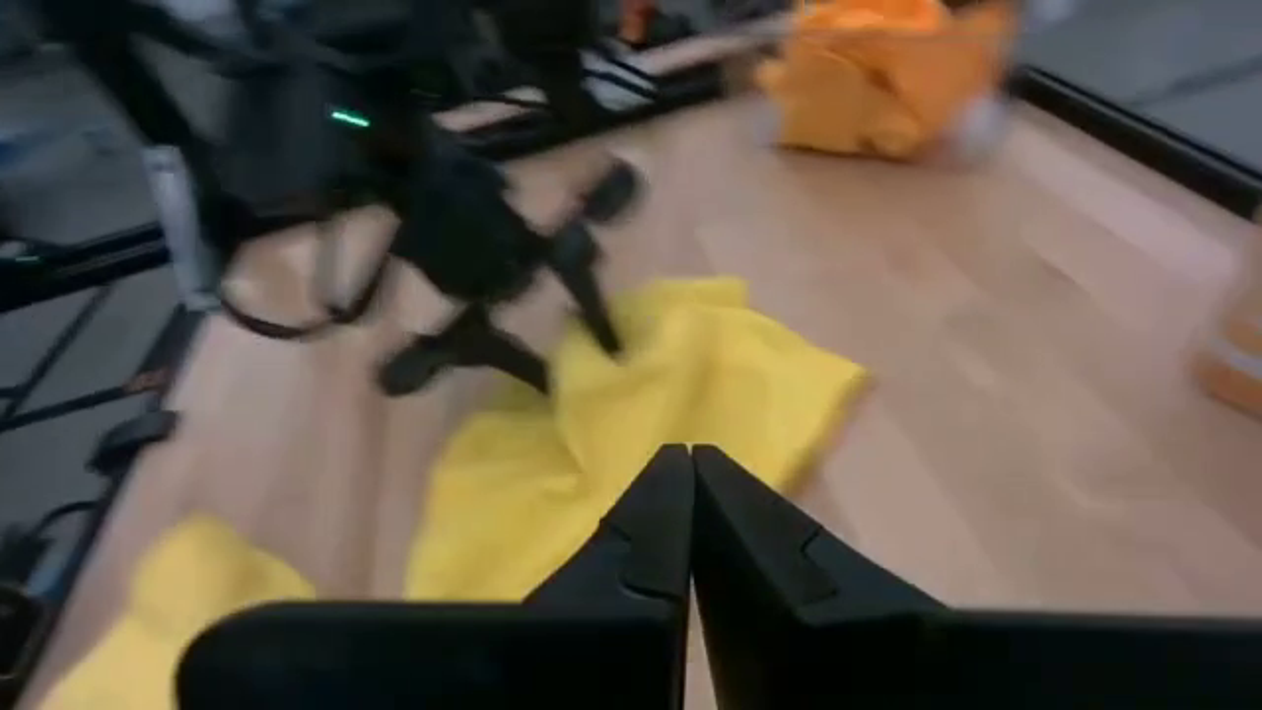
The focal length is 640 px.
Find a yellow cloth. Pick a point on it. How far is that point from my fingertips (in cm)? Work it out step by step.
Where the fingertips would meet: pixel (697, 466), depth ≈ 10.9 cm
Yellow cloth: pixel (720, 381), depth ≈ 31.9 cm
Ahead = object depth - fingertip depth = 31.9 - 10.9 = 21.0 cm
Right of the fingertips ≈ 3.2 cm
Down from the fingertips ≈ -0.7 cm
Total distance = √(ahead² + right² + down²) = √(21.0² + 3.2² + (-0.7)²) = 21.3 cm
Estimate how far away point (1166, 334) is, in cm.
32.9
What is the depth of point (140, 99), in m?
0.546
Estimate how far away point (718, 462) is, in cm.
9.6
